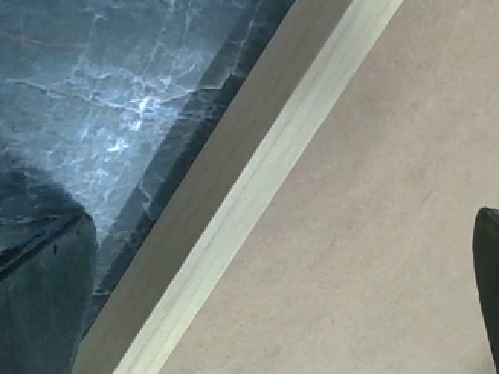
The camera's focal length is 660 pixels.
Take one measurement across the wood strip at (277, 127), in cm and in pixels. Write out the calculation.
Real size ≈ 2.1 cm
Edge pixels: (235, 99), (305, 146)
Size in pixels = √((305 − 235)² + (146 − 99)²) = 84 px
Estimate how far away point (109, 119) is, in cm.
14.0
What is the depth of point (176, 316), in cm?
17.0
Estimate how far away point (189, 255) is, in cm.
16.1
